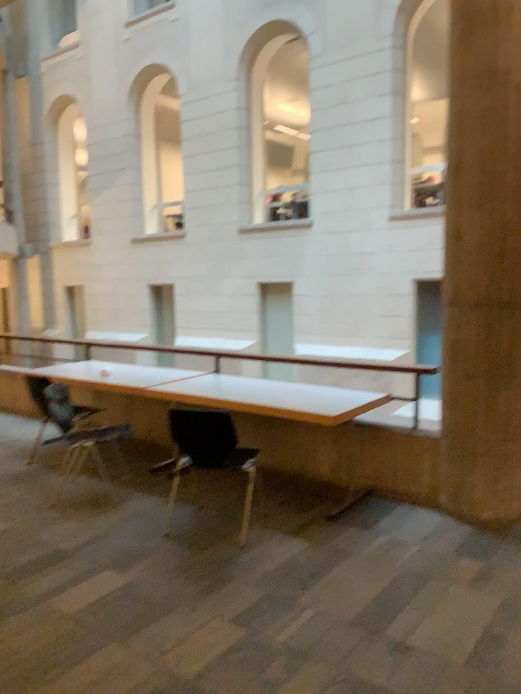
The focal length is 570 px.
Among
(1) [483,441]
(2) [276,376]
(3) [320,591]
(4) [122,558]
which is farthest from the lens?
(2) [276,376]

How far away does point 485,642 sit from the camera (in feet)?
8.00

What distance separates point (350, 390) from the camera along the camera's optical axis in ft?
13.9

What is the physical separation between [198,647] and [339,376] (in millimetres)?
2790

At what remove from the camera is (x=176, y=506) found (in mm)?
3982

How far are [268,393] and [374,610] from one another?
1.76 m

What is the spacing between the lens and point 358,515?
12.6 feet

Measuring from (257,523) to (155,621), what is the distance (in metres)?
1.17

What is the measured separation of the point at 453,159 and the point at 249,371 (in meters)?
2.36

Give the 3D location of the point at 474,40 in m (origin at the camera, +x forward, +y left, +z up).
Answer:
(3.36, -1.25, 1.78)

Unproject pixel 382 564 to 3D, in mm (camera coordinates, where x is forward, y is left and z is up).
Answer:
(3145, -663, -1200)

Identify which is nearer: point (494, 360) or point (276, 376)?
point (494, 360)

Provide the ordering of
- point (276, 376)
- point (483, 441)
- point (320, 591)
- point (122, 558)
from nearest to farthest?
point (320, 591) < point (122, 558) < point (483, 441) < point (276, 376)

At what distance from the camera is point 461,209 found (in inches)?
137

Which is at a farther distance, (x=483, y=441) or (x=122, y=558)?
(x=483, y=441)

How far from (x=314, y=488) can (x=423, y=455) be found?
0.88m

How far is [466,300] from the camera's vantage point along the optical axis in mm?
3516

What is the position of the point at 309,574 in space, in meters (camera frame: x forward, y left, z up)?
(3.04, -0.25, -1.22)

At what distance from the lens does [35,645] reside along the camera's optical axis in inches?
97.5

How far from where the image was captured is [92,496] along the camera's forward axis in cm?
412

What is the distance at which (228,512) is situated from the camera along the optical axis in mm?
3889

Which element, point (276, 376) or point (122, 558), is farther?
point (276, 376)

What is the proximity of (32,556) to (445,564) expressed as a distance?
7.62 ft
